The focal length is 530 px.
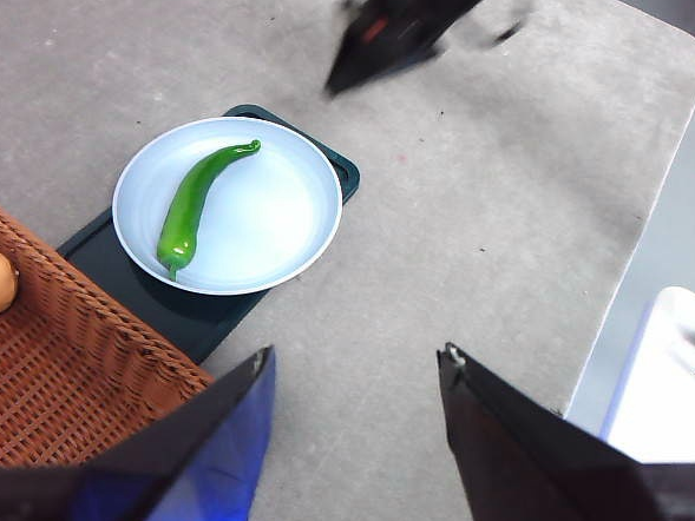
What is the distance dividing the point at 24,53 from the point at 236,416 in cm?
63.5

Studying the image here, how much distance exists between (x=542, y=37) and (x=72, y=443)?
691 millimetres

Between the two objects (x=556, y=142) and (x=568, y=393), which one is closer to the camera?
(x=568, y=393)

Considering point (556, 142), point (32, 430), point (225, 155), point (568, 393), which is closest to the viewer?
point (32, 430)

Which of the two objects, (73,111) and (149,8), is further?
(149,8)

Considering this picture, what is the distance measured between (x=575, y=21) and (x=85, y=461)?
75.8 cm

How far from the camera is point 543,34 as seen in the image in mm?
701

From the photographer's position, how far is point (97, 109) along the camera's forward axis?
55.6 cm

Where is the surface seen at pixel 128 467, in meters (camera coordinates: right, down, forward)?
(-0.032, 0.030, 0.079)

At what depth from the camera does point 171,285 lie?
0.462 meters

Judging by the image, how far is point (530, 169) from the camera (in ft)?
1.891

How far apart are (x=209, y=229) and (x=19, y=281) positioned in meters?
0.152

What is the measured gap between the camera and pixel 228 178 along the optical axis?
52.5 centimetres

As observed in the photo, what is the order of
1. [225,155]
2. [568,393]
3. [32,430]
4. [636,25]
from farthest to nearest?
[636,25] → [225,155] → [568,393] → [32,430]

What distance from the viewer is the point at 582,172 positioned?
582 mm

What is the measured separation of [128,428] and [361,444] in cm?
17.1

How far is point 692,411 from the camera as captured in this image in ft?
1.486

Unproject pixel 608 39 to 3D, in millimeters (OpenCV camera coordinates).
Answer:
(349, -297, 710)

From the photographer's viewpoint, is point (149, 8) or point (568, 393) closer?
point (568, 393)

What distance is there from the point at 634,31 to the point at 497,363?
1.812ft

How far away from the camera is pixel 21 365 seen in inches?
15.98

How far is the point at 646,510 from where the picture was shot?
0.054 metres

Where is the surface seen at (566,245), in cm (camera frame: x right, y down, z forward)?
(21.8, -1.5, 53.0)
